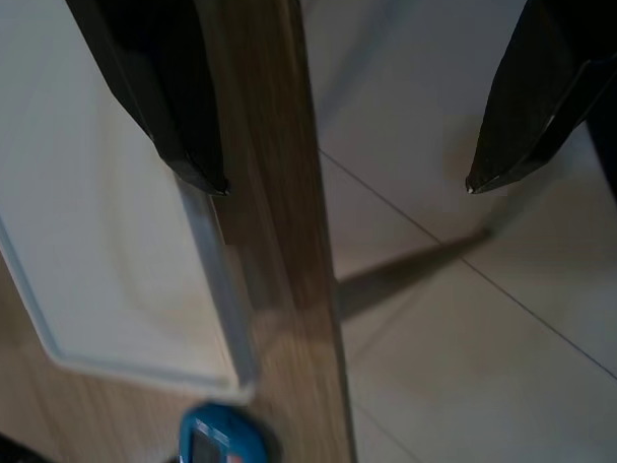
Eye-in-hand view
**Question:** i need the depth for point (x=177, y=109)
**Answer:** 7.5 cm

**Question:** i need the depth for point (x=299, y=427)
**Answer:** 21.4 cm

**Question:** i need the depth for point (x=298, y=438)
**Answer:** 21.7 cm

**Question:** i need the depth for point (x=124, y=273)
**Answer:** 15.8 cm

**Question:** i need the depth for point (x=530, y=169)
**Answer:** 8.9 cm

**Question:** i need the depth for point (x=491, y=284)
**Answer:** 97.1 cm

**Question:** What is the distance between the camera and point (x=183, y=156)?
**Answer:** 8.2 cm

